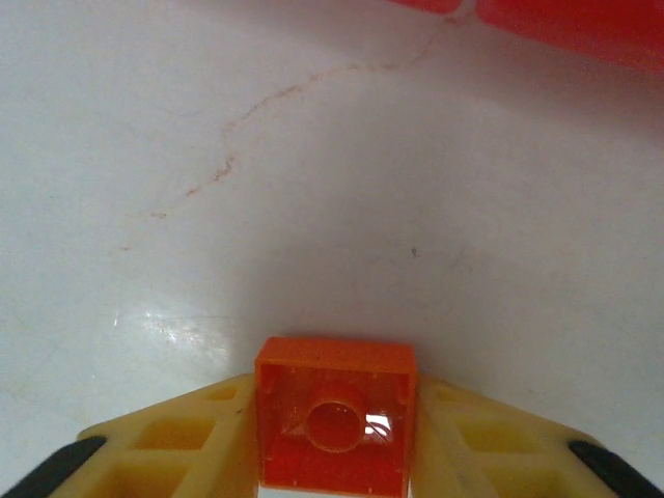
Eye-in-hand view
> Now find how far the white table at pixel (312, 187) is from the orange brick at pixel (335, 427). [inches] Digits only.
2.0
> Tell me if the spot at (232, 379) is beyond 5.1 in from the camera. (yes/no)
no
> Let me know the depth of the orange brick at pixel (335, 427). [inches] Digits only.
3.3
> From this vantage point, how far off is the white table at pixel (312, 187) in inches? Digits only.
3.3
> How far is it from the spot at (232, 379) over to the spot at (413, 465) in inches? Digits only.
1.6
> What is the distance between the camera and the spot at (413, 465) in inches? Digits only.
3.3
